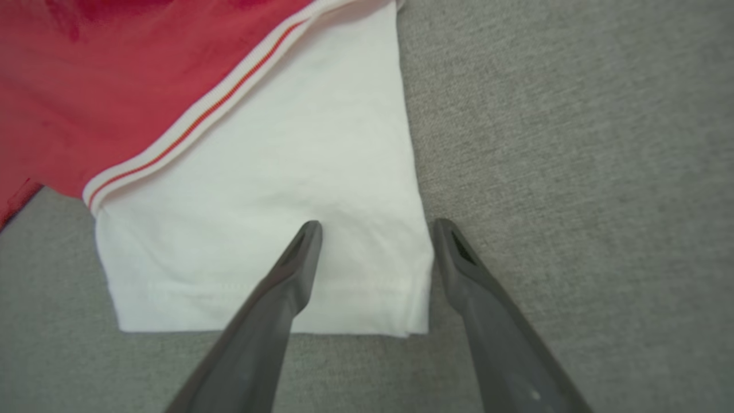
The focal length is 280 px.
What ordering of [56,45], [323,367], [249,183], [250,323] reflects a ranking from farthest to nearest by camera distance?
[56,45], [249,183], [323,367], [250,323]

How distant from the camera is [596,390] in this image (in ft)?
0.245

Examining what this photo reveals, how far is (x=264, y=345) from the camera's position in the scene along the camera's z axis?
66mm

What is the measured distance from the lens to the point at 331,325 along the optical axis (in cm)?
9.9

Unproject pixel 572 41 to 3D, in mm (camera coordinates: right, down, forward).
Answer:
(64, -51, 85)

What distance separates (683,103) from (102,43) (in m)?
0.238

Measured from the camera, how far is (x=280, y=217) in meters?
0.115

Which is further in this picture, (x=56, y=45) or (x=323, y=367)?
(x=56, y=45)

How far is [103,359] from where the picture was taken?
120mm

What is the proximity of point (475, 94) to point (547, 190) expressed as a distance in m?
0.038

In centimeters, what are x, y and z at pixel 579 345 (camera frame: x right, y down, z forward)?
(5.9, 3.9, 7.7)

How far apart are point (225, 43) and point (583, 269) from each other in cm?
16.3

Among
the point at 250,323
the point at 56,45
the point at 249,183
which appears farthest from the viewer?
the point at 56,45

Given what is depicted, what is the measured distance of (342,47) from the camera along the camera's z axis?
0.356 feet

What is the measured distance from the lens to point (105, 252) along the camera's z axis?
12.6cm

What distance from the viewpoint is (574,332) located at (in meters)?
0.078

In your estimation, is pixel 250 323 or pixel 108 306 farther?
pixel 108 306

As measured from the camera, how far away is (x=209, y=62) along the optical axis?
0.130 m

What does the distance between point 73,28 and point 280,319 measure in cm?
19.4

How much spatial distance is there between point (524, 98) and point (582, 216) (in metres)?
0.040

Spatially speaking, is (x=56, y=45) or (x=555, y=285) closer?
(x=555, y=285)

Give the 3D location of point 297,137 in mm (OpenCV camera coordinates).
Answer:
(-28, -28, 115)
